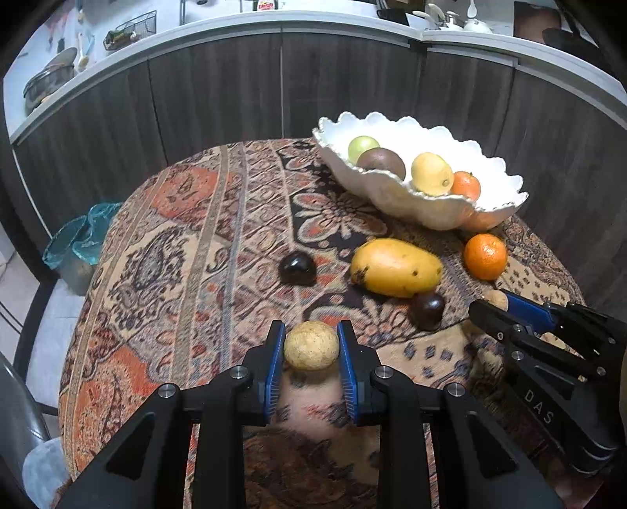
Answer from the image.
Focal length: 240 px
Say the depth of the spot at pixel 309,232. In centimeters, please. 22.1 centimeters
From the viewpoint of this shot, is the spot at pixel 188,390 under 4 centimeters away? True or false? false
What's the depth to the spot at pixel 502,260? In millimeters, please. 166 millimeters
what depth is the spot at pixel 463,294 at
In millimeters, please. 176 millimeters
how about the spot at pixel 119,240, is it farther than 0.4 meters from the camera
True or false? false
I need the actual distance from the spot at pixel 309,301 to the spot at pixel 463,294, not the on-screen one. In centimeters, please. 13.1 centimeters
